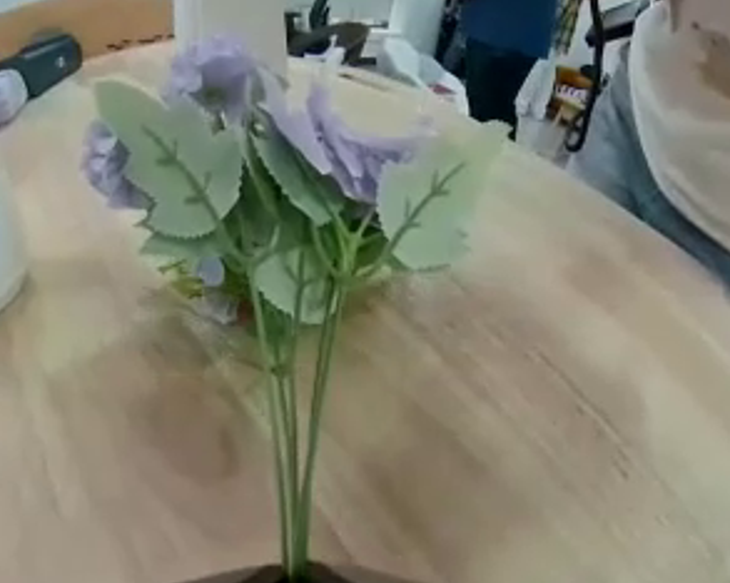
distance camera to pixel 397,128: 43.5 cm
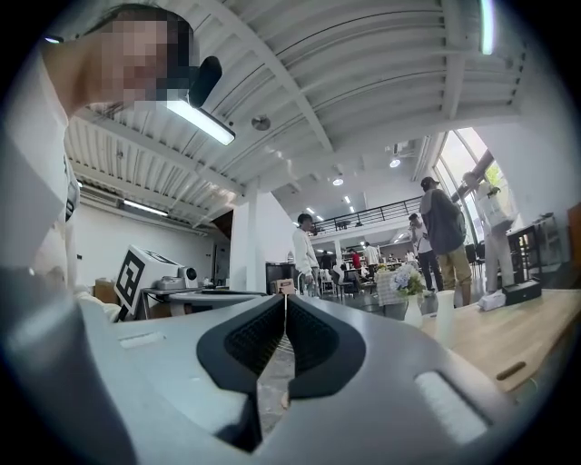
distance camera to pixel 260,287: 210.2 cm
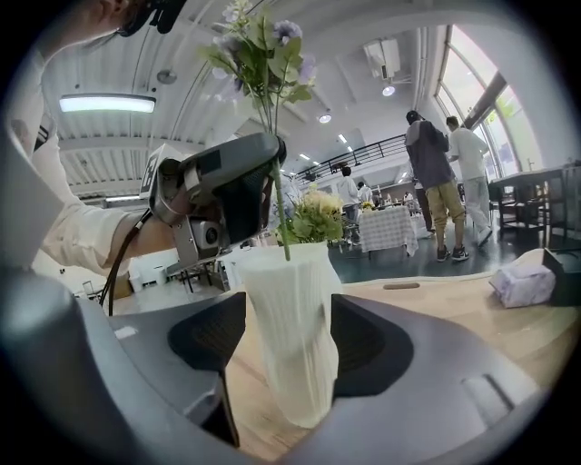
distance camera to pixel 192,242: 12.1 cm
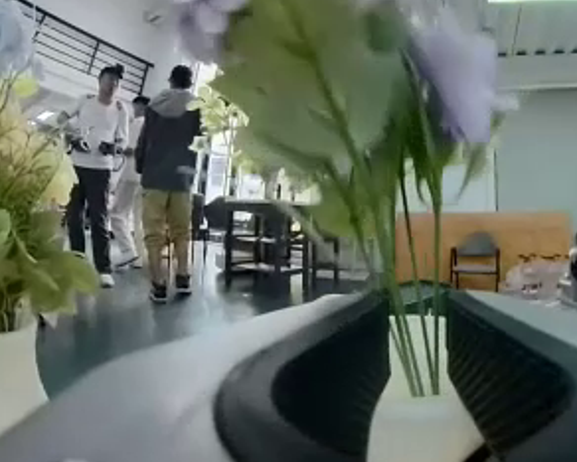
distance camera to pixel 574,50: 182.8 cm
